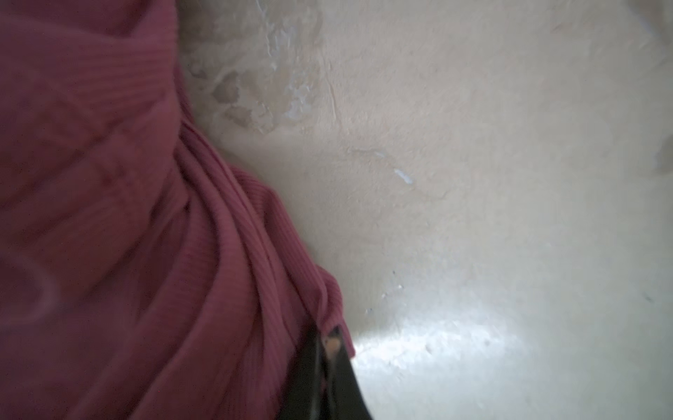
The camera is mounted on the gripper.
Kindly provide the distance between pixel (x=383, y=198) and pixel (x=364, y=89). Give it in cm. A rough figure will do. 5 centimeters
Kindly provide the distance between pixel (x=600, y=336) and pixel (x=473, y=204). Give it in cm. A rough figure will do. 8 centimeters
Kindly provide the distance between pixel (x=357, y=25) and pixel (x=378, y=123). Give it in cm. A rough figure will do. 4 centimeters
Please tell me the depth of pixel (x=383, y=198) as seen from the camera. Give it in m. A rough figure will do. 0.11 meters
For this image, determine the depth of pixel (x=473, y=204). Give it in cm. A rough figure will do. 11 centimeters
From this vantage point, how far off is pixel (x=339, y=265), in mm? 111 millimeters
